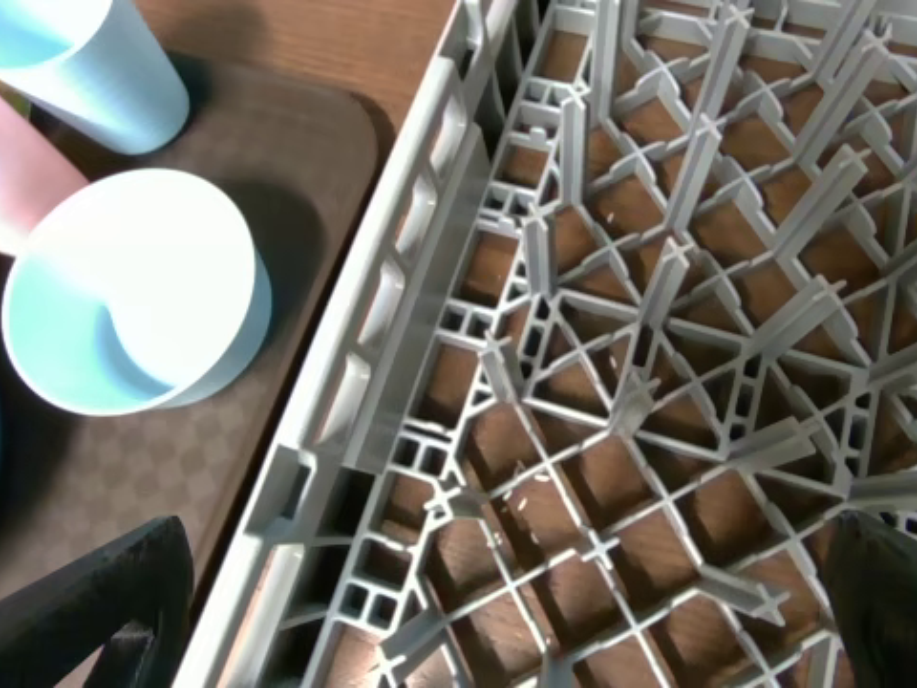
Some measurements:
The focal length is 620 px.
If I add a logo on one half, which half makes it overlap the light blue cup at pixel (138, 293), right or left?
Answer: Left.
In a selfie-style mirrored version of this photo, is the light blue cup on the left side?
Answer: No.
